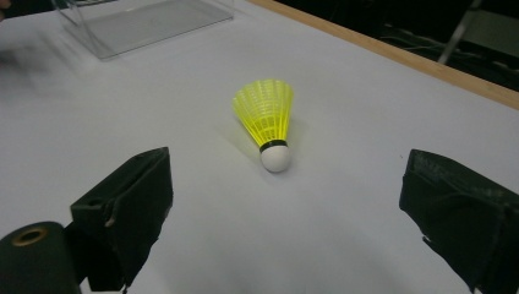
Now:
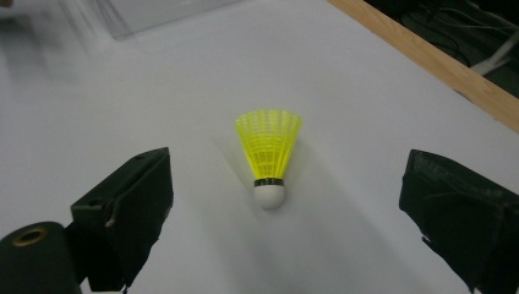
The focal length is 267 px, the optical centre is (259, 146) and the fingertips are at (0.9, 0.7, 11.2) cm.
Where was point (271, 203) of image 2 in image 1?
[279, 163]
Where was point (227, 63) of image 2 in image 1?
[211, 68]
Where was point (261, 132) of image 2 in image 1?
[260, 101]
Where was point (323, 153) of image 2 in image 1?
[317, 124]
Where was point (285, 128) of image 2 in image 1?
[281, 95]
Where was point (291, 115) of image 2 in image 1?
[284, 84]
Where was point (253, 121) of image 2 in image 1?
[251, 93]
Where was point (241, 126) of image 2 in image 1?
[240, 101]
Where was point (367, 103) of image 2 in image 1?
[345, 84]
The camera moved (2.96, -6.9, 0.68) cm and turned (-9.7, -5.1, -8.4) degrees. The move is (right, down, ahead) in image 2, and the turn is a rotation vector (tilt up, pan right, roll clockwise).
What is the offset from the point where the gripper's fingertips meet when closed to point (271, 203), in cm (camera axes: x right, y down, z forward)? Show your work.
Same point in image 1: (279, 163)
Lens distortion: small
With the camera's turn undone = (279, 163) rotated by (9.7, 5.1, 8.4) degrees = (304, 122)
Parallax in y = 122 − 203 = -81 px
Pixels from centre = 122 − 146 = -24 px
Depth = (focal length × move down − pixels from centre × move ahead) / parallax = (267 × (-6.9) − (-24) × 0.68) / (-81) = (-1842.3 − (-16.32)) / (-81) = -1825.98 / (-81) = 22.5 cm
Right of the camera = (x − centre x) × depth / focal length = (271 − 259) × 22.5 / 267 = 1.0 cm
Down from the camera = (y − centre y) × depth / focal length = (203 − 146) × 22.5 / 267 = 4.8 cm
From the fingertips = (right, down, depth) − fingertips = (1.0, 4.8, 22.5) − (0.9, 0.7, 11.2) = (0.1, 4.1, 11.3) cm
Is that point where the fingertips would close? no
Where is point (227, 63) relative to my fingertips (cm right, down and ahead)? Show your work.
Same point in image 1: (211, 68)
Lens distortion: small
With the camera's turn undone = (211, 68) rotated by (9.7, 5.1, 8.4) degrees = (249, 12)
Parallax in y = 12 − 63 = -51 px
Pixels from centre = 12 − 146 = -134 px
Depth = (focal length × move down − pixels from centre × move ahead) / parallax = (267 × (-6.9) − (-134) × 0.68) / (-51) = (-1842.3 − (-91.12)) / (-51) = -1751.18 / (-51) = 34.3 cm
Right of the camera = (x − centre x) × depth / focal length = (227 − 259) × 34.3 / 267 = -4.1 cm
Down from the camera = (y − centre y) × depth / focal length = (63 − 146) × 34.3 / 267 = -10.7 cm
From the fingertips = (right, down, depth) − fingertips = (-4.1, -10.7, 34.3) − (0.9, 0.7, 11.2) = (-5.0, -11.4, 23.1) cm
Is that point where the fingertips would close? no
